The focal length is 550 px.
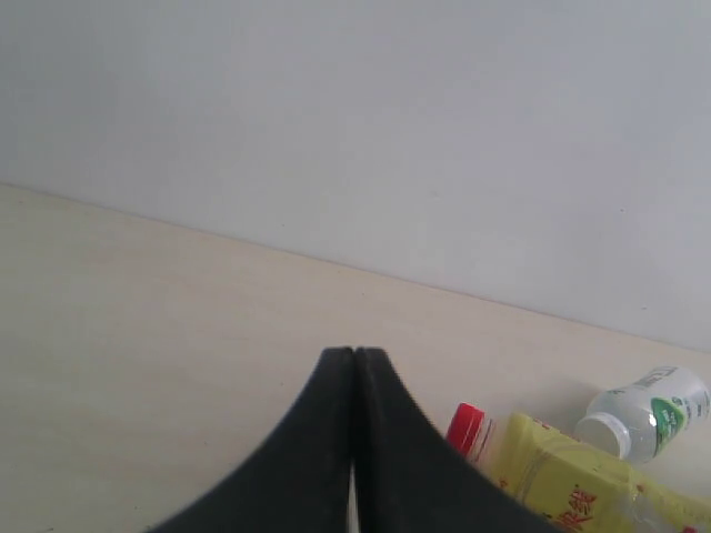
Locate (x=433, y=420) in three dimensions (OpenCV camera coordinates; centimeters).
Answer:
(7.0, 15.5, 47.5)

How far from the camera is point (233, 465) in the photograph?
0.375m

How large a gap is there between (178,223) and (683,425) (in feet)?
1.924

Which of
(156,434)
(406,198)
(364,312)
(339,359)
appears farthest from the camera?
(406,198)

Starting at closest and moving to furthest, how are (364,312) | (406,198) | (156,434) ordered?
(156,434) → (364,312) → (406,198)

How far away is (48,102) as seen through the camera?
0.631m

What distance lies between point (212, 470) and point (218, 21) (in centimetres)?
45.6

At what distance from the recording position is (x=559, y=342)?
67.9cm

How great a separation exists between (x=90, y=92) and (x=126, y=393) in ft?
1.242

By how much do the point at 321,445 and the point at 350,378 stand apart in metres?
0.022

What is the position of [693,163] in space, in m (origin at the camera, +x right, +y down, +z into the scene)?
(0.409, -0.094, 0.664)

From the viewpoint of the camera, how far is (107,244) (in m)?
0.600

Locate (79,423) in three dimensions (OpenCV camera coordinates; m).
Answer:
(-0.185, 0.123, 0.374)

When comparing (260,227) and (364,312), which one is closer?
(364,312)

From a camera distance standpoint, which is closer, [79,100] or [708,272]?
[79,100]

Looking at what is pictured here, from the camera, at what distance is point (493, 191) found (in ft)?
2.222

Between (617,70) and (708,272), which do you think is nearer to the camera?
(617,70)

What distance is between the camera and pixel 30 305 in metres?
0.472

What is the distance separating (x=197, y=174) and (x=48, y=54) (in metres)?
0.201

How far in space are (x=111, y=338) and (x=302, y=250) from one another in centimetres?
29.0

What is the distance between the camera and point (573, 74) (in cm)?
62.1

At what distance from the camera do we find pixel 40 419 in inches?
14.48

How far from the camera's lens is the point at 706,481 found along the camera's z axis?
501 mm
